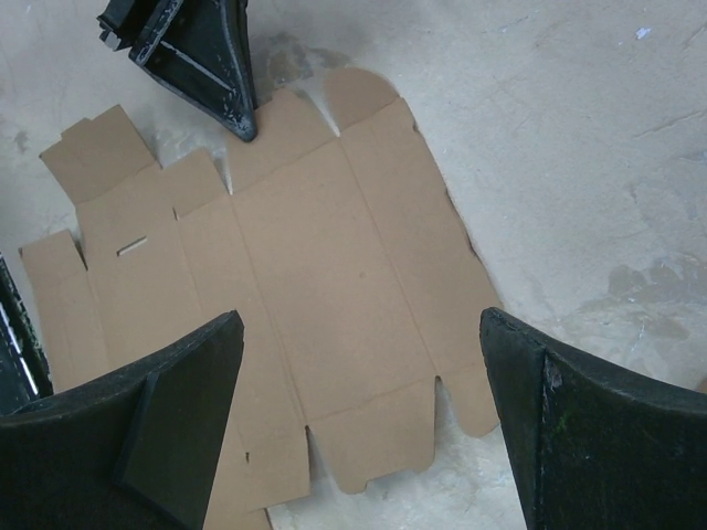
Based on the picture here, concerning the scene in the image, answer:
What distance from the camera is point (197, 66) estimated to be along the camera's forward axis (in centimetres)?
27.8

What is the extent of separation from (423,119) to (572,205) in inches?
4.24

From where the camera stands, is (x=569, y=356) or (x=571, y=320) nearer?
(x=569, y=356)

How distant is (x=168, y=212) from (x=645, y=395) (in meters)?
0.336

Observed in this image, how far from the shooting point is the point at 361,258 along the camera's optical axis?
0.285 m

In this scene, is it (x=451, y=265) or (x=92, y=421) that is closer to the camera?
(x=92, y=421)

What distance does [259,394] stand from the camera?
0.295 m

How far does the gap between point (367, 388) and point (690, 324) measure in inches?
7.20

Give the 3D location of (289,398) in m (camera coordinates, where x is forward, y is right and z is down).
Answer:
(0.288, -0.047, 0.085)

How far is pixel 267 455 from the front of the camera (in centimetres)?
28.8

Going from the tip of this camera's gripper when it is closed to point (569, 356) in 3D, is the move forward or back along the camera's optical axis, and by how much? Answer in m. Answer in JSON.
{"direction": "back", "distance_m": 0.052}

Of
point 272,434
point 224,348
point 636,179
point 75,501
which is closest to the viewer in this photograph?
point 75,501

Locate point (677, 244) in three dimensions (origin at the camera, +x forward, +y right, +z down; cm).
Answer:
(23.3, 17.3, -1.4)

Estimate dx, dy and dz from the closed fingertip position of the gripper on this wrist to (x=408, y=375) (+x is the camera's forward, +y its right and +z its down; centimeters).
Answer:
(11.7, 3.0, 4.9)

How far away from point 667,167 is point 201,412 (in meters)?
0.265

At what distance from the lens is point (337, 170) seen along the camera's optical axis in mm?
298

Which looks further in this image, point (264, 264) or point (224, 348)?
point (264, 264)

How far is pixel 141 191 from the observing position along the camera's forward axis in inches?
13.65

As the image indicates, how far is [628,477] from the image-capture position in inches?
2.62

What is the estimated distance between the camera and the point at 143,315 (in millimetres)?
331

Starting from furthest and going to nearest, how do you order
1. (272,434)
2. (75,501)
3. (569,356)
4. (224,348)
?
(272,434) > (224,348) > (569,356) > (75,501)

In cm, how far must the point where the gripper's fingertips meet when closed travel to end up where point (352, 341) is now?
13.4

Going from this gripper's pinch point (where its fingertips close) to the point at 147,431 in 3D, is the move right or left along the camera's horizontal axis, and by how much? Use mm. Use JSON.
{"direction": "left", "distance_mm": 41}

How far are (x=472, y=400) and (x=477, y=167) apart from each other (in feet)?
0.465

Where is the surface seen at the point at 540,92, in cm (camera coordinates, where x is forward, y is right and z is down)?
(26.4, 11.1, -11.0)

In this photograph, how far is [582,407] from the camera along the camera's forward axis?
8.0 cm

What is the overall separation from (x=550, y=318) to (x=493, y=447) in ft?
0.266
